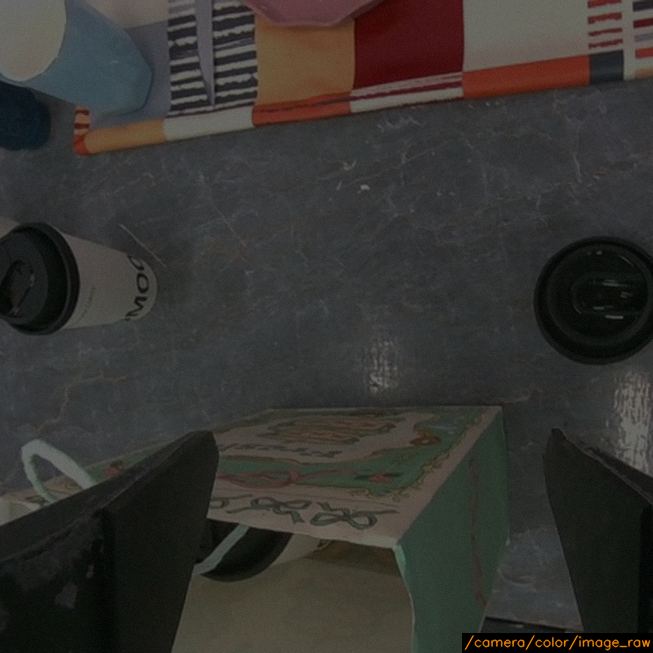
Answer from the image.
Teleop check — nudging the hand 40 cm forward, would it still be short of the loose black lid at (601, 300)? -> no
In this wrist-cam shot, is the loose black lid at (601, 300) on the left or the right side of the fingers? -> right
